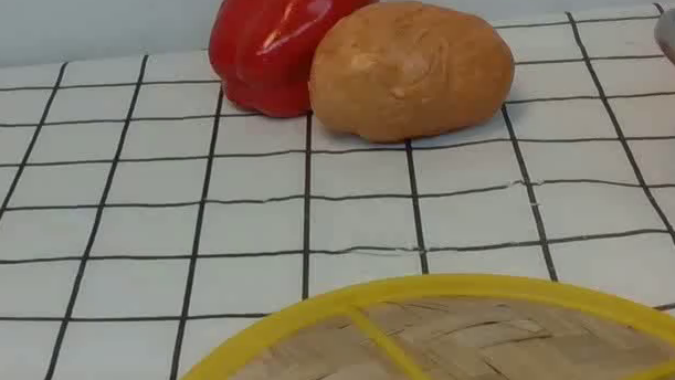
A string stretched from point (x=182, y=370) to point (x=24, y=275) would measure 8.9 cm.
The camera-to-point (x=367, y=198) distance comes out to 42.3 cm.
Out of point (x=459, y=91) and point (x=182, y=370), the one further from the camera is point (x=459, y=91).
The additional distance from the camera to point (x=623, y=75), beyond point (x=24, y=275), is 11.2 cm.
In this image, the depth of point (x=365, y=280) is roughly 37.7 cm.
